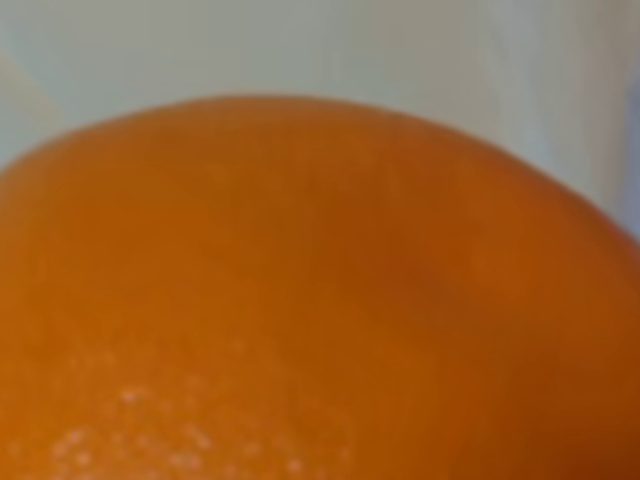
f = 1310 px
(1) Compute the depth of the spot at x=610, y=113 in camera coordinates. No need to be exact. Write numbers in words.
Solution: twenty-seven centimetres
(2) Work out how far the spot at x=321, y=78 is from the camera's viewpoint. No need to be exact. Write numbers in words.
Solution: twenty-seven centimetres
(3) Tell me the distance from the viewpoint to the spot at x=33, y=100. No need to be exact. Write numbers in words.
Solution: twenty-seven centimetres
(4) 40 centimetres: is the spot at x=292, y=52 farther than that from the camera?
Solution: nope
